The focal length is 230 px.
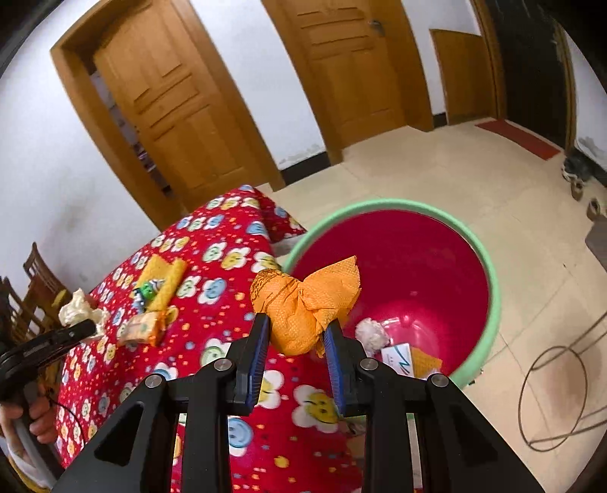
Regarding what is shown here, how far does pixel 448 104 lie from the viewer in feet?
4.30

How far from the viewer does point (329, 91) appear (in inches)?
53.57

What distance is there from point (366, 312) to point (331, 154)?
1.36m

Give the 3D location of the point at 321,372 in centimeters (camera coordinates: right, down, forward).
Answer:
(1.7, 8.4, 16.1)

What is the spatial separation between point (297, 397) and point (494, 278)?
0.19 m

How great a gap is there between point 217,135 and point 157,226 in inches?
31.31

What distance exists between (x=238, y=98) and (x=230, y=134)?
342 millimetres

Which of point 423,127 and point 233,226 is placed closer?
point 233,226

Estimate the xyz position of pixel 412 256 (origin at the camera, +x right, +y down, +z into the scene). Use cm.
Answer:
(15.9, -0.4, 29.8)

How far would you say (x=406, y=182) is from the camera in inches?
45.03

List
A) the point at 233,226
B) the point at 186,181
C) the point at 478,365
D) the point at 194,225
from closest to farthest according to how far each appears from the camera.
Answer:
1. the point at 478,365
2. the point at 233,226
3. the point at 194,225
4. the point at 186,181

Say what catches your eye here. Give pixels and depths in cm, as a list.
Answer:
- red bin (489, 266): 15.8 cm

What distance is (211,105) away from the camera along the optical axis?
49.05 inches

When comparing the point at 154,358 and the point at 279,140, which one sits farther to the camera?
the point at 279,140

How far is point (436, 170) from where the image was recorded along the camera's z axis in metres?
1.12

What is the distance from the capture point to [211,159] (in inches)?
60.93

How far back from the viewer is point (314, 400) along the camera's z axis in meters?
0.14

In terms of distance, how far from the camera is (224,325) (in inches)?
8.26
